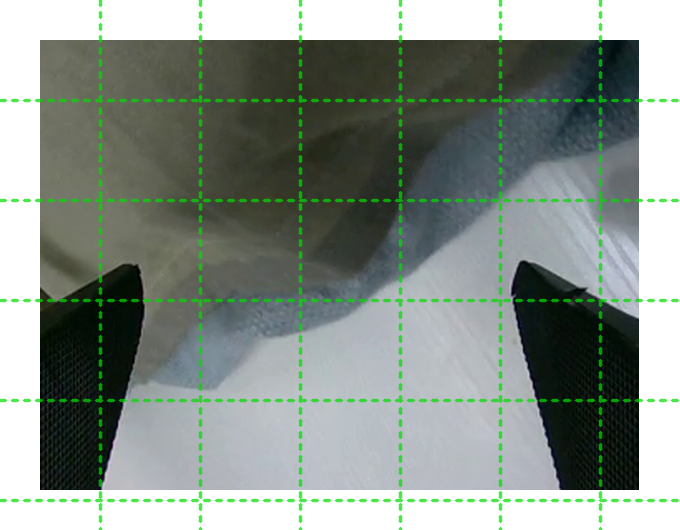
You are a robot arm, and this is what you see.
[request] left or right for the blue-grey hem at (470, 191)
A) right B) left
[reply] A) right
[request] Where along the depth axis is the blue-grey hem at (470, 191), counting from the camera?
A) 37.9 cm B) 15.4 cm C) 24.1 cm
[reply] B) 15.4 cm
